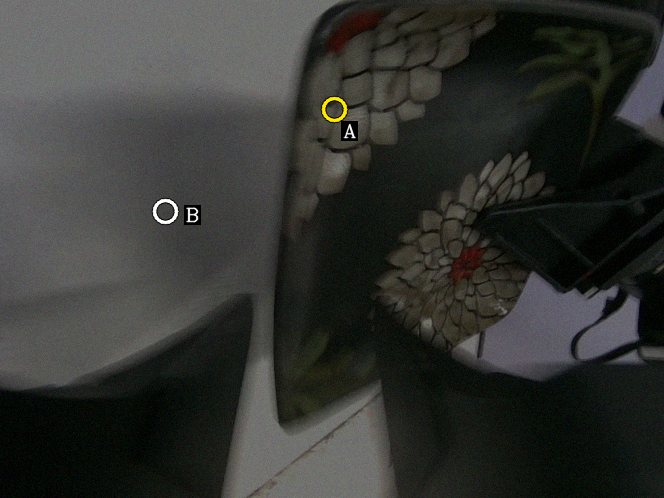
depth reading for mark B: 22.5 centimetres
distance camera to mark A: 13.0 centimetres
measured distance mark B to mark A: 13.4 centimetres
